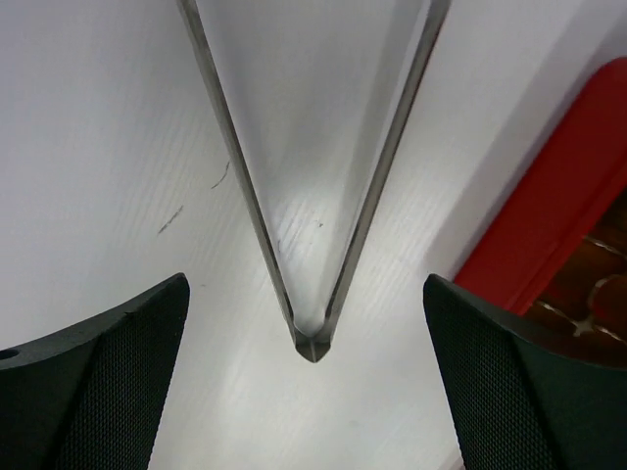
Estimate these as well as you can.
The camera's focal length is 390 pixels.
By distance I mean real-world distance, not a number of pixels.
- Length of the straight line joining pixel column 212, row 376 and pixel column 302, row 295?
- They're about 95 millimeters apart.
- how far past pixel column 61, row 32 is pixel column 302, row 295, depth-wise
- 68 millimeters more distance.
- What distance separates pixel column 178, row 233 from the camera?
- 234 millimeters.
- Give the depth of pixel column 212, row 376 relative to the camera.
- Looks like 279 millimeters.
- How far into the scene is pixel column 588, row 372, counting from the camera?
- Roughly 62 millimeters from the viewpoint.
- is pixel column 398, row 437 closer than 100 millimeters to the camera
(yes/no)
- no
